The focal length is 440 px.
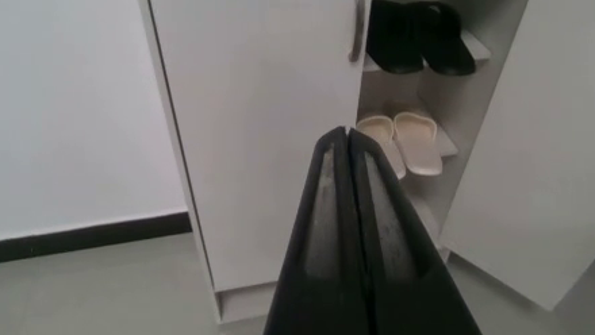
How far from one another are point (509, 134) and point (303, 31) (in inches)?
14.78

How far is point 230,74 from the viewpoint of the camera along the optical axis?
0.51 meters

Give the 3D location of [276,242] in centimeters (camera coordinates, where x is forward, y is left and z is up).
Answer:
(76.3, 3.6, -12.8)

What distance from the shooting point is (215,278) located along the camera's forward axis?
0.79 meters

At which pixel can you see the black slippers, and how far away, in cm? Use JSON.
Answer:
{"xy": [422, 35], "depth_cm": 67.7}

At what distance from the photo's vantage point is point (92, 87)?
0.79m

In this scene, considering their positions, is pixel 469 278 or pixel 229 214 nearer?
pixel 229 214

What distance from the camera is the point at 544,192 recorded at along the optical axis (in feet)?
2.22

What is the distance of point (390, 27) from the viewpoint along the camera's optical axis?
67.8 centimetres

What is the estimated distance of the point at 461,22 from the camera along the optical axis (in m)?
0.74

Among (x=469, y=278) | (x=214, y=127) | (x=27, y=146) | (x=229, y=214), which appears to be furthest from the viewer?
(x=469, y=278)

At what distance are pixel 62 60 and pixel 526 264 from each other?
86.5cm

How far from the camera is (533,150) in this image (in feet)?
2.15

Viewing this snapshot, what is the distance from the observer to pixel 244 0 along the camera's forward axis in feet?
1.50

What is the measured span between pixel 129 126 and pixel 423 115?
556 mm

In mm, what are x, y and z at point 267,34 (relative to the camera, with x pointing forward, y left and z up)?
(489, 34, 146)

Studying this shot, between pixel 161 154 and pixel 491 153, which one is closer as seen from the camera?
pixel 491 153

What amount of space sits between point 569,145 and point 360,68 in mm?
324
